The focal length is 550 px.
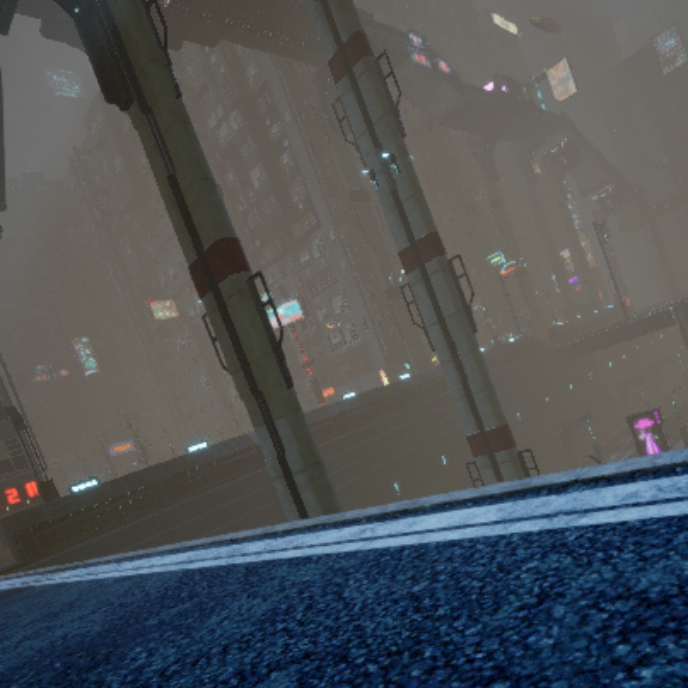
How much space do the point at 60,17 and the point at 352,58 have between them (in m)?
20.2

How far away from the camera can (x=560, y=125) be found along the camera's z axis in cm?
7294

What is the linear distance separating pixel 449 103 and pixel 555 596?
6169 cm

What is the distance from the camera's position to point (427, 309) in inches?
988

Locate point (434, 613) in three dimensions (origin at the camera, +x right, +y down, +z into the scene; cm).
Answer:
(42, 127, 237)

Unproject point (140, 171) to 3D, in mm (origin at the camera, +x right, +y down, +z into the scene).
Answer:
(-24250, -20372, 74761)

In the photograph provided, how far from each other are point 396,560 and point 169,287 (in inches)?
3137

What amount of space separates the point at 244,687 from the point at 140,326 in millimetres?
84012

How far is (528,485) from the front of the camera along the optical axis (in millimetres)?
3905

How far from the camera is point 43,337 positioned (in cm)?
8434

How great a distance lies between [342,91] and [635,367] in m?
60.7

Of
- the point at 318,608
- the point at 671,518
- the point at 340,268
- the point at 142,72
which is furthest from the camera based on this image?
the point at 340,268

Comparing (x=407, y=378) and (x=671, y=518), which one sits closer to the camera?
(x=671, y=518)

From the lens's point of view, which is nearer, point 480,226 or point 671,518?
point 671,518

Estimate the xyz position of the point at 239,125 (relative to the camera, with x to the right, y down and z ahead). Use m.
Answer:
(-9.89, -21.35, 60.57)

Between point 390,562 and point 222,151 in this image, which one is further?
point 222,151

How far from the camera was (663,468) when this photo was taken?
10.4ft

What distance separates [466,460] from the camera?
137 feet

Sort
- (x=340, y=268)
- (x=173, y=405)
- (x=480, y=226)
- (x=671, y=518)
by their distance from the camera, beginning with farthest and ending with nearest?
1. (x=173, y=405)
2. (x=480, y=226)
3. (x=340, y=268)
4. (x=671, y=518)

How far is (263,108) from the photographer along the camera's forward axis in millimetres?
59825

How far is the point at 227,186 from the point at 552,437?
147ft

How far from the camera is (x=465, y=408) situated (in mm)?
24440

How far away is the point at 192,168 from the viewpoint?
57.4 ft
